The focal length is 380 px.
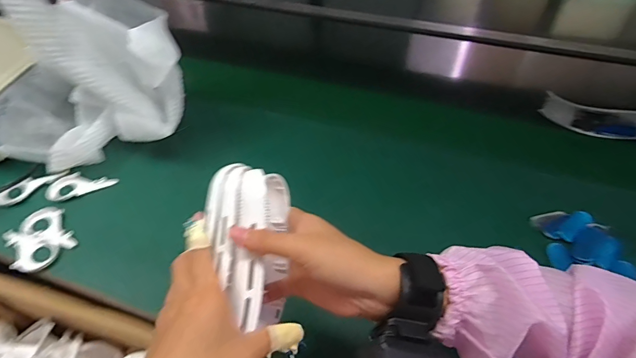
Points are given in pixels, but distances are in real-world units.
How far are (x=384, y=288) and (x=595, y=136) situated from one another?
0.579m

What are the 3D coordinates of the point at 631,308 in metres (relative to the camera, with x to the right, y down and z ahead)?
(0.248, 0.102, 0.301)

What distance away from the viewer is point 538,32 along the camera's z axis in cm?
156.0

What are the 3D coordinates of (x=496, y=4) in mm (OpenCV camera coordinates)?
(643, -629, 1332)

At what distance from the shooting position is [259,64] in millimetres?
1626

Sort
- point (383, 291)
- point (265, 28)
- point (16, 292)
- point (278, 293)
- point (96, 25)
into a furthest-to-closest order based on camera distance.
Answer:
point (265, 28), point (96, 25), point (16, 292), point (278, 293), point (383, 291)

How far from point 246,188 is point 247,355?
0.125 m

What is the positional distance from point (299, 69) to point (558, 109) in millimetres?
1137

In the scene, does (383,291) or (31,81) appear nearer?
(383,291)

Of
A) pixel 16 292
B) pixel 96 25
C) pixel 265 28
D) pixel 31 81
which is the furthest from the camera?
pixel 265 28

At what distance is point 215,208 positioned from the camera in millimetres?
323

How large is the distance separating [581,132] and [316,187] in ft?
1.584

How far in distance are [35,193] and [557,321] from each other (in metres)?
0.685

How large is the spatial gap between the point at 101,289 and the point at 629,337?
54.6cm

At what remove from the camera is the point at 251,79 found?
0.728 m

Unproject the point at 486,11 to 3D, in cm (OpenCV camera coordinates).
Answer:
(63.3, -63.0, 138.9)

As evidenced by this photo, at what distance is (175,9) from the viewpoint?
58.46 inches

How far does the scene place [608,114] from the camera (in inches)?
24.41

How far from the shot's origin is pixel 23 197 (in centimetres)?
57.8

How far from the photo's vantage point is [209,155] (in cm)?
76.0

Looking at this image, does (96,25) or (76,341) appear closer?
(76,341)

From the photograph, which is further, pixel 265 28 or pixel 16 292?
pixel 265 28

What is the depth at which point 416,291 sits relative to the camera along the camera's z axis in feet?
0.915
